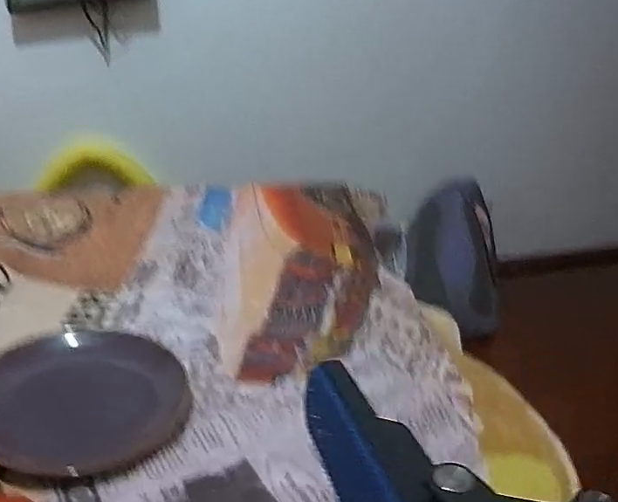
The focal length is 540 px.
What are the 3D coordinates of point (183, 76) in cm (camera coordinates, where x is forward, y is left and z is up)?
(140.6, 32.9, 48.2)

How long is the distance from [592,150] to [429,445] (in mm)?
1814

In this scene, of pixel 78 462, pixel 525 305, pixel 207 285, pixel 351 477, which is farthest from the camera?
pixel 525 305

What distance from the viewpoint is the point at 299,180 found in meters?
1.605

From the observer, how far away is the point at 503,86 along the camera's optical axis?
1.641m

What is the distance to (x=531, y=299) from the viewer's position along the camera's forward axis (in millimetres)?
1822

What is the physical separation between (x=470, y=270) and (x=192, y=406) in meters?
1.216

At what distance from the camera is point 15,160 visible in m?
1.373

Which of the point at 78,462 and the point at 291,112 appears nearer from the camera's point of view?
the point at 78,462

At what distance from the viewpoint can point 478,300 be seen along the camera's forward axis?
59.25 inches

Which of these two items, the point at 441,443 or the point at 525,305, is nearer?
the point at 441,443

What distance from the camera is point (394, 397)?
44.2cm

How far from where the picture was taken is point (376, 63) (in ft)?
4.975

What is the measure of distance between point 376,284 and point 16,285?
0.429 meters

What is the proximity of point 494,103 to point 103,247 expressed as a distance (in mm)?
1407

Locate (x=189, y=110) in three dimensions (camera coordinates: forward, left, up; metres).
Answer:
(1.448, 0.322, 0.393)

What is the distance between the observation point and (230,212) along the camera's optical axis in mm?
746

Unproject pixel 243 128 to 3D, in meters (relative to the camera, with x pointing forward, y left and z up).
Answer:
(1.503, 0.180, 0.346)

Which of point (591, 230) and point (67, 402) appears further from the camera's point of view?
point (591, 230)

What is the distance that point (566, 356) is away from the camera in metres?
1.530

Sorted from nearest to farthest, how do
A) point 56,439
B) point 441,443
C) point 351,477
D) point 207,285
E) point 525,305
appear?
point 351,477, point 56,439, point 441,443, point 207,285, point 525,305

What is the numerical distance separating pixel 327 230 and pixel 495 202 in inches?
49.69

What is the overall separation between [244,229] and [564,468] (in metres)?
0.484
